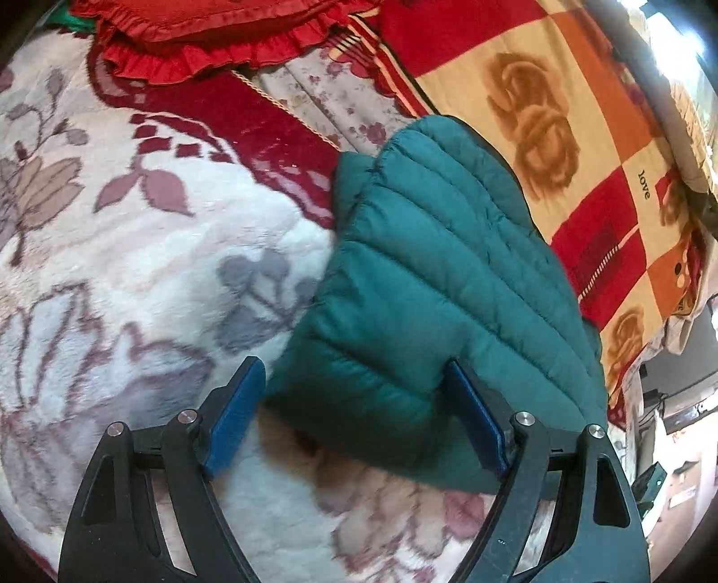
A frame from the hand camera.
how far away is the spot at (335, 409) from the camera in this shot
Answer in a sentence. In camera coordinates, the spot at (335, 409) has a depth of 10.5 cm.
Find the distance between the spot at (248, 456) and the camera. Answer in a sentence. The estimated depth of the spot at (248, 456) from the camera is 10.0 cm.
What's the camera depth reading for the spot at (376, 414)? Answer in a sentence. Judging by eye, the spot at (376, 414) is 10.6 cm from the camera.
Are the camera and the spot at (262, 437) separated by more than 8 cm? yes
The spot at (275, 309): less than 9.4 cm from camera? no
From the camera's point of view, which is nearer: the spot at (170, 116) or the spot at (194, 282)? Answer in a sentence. Of the spot at (170, 116) and the spot at (194, 282), the camera is closer to the spot at (194, 282).
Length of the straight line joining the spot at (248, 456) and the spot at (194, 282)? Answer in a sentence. The vector from the spot at (248, 456) to the spot at (194, 282) has a length of 8.5 cm.
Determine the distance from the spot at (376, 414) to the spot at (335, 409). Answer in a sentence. Measured in 3D, the distance from the spot at (376, 414) to the spot at (335, 409) is 1.7 cm.
